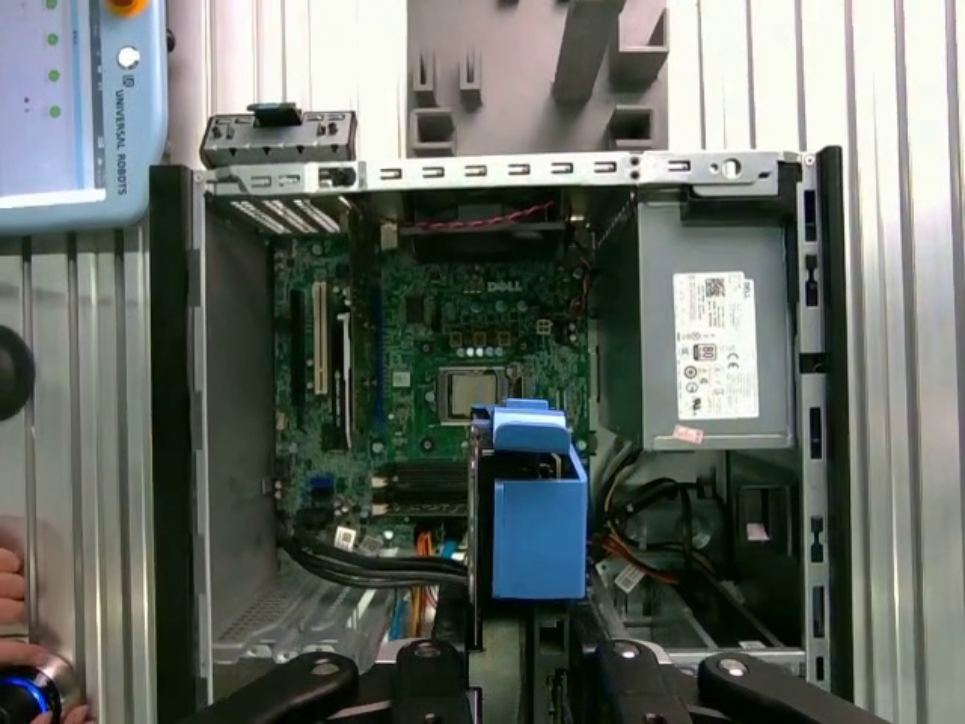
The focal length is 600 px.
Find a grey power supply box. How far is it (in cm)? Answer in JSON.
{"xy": [718, 334], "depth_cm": 31.5}
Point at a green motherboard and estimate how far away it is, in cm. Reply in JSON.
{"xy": [451, 364], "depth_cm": 45.8}
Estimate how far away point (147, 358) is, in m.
0.487
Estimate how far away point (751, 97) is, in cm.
47.3
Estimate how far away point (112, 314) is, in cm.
48.8
